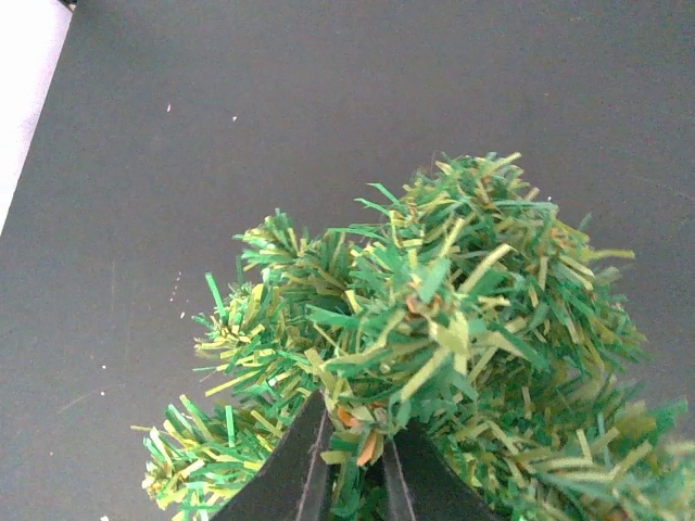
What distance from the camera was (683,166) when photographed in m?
0.316

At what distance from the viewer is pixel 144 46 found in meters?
0.491

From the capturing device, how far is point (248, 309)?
139 mm

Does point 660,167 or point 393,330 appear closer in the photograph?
point 393,330

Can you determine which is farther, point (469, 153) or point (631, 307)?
point (469, 153)

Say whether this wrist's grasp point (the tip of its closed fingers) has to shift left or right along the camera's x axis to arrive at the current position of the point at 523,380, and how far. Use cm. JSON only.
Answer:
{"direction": "right", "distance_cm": 5.3}

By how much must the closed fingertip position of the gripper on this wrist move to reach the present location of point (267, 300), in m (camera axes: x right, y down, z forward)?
(-0.028, -0.021, 0.045)

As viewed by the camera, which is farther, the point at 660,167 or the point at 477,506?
the point at 660,167

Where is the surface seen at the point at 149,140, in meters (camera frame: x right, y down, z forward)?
(-0.212, -0.133, 0.462)

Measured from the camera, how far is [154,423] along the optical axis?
0.397 m

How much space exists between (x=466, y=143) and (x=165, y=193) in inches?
11.94

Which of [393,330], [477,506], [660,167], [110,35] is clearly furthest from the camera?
[110,35]

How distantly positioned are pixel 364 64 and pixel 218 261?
23.5 cm

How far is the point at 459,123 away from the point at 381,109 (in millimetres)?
73

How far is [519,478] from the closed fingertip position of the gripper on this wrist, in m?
0.046

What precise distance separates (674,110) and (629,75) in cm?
4.4

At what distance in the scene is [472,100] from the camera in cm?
37.0

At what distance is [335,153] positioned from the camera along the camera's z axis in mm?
397

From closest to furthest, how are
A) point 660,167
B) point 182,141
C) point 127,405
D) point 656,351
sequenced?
point 656,351
point 660,167
point 127,405
point 182,141

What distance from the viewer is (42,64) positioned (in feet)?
1.875

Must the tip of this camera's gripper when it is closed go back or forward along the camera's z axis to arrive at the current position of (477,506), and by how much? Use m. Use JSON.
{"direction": "back", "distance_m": 0.042}

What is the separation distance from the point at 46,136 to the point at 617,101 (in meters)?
0.606

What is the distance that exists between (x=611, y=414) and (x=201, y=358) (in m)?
0.346

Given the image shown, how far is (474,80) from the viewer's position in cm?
37.3

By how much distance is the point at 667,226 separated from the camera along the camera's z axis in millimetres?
312

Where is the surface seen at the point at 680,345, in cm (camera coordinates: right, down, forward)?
(23.8, 5.9, 29.6)

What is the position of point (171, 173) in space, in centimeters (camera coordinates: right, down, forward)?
(-18.1, -9.3, 44.6)
